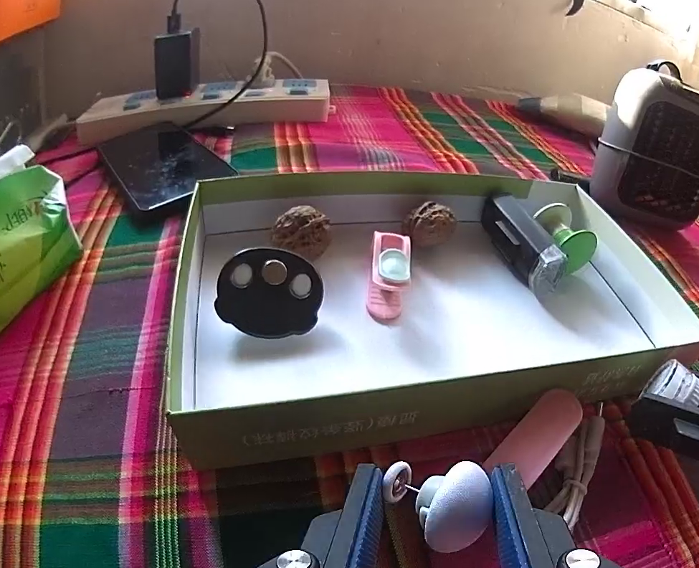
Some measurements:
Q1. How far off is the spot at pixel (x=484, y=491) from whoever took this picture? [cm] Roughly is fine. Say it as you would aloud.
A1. ten centimetres

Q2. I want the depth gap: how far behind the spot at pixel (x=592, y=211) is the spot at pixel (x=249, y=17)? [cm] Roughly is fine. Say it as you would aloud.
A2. twenty-one centimetres

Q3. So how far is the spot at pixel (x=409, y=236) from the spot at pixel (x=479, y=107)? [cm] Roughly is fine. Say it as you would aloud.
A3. thirty-six centimetres

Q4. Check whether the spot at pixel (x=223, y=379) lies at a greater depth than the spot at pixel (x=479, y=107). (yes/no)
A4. no

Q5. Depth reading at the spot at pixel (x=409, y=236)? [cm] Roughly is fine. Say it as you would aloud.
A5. twenty-four centimetres

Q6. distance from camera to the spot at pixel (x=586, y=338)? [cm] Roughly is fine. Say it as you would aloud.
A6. twenty centimetres

